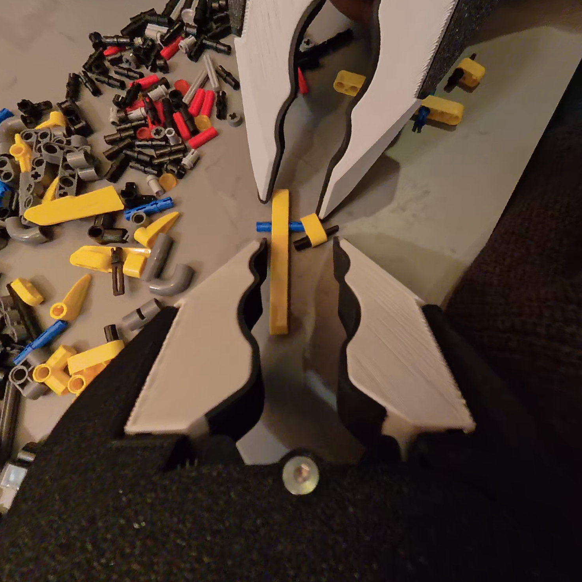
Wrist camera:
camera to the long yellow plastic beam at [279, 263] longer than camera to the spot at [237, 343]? yes
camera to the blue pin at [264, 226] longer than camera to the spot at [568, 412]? yes
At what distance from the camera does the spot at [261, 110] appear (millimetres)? Maybe 123 mm.
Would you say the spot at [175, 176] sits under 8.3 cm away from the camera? no
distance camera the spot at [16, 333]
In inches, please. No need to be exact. About 6 in from the camera.
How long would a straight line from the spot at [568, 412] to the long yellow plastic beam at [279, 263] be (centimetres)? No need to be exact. They're about 12 cm apart.
